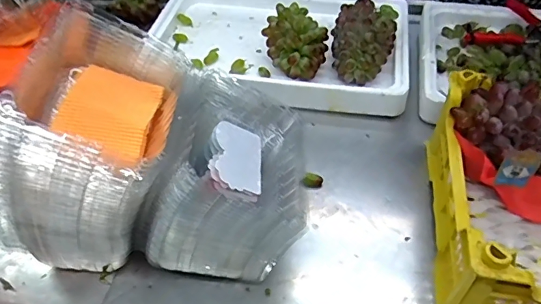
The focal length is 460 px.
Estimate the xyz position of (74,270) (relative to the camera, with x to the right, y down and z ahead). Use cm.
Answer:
(-24.7, 14.9, 57.2)

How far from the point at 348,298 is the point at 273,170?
0.582 feet

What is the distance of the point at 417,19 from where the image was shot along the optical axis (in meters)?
0.984

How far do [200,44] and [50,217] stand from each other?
55.1 cm

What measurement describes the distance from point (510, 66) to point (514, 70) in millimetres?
22

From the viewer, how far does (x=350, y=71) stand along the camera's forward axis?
77.8 centimetres

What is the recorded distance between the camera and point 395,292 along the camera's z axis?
0.547 meters

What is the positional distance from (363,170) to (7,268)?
506mm

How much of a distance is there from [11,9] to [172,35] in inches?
12.12

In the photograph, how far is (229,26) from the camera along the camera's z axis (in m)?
0.975

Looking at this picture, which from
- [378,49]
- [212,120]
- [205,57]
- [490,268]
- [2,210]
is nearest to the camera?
[490,268]

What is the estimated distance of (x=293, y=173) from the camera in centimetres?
54.3

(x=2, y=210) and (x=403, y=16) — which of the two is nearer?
(x=2, y=210)

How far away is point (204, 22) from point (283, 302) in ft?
2.155

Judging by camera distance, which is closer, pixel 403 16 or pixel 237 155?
pixel 237 155

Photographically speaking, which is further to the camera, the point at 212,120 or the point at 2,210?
the point at 212,120

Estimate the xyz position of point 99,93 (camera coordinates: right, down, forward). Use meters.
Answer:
(-0.188, -0.064, 0.501)

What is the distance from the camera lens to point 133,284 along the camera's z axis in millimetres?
567

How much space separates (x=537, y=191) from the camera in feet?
1.718

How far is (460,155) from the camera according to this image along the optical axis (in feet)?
1.825

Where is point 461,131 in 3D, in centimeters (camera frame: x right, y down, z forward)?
(23.6, -2.5, 56.6)

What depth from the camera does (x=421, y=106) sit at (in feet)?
2.497

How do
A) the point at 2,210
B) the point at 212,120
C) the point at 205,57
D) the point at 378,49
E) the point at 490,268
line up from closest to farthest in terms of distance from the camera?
the point at 490,268, the point at 2,210, the point at 212,120, the point at 378,49, the point at 205,57
